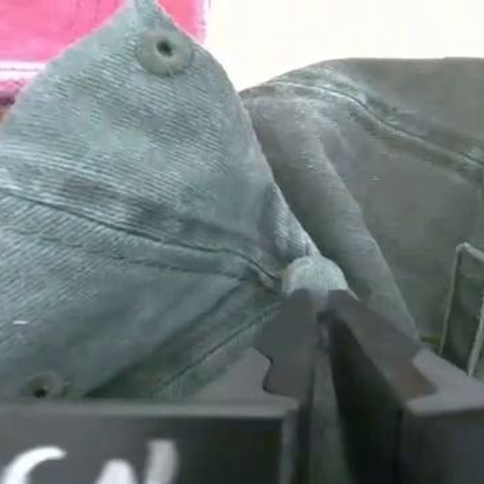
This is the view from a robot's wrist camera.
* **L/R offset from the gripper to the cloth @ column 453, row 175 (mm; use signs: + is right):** +47
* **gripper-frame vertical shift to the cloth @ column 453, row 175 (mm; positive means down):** -27
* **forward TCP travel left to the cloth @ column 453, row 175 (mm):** 43
